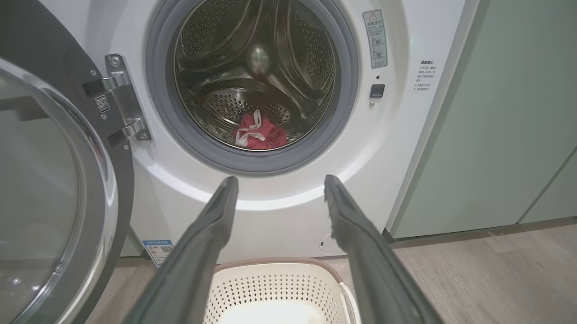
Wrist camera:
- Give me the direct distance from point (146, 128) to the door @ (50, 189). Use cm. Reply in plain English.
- It's about 15.5 cm.
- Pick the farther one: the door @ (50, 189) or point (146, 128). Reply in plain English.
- Probably point (146, 128).
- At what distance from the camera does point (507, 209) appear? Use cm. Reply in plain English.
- Close to 58.6 cm.
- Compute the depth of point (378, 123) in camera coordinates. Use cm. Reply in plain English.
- 40.2 cm, roughly.
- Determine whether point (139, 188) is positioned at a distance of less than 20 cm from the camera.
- no
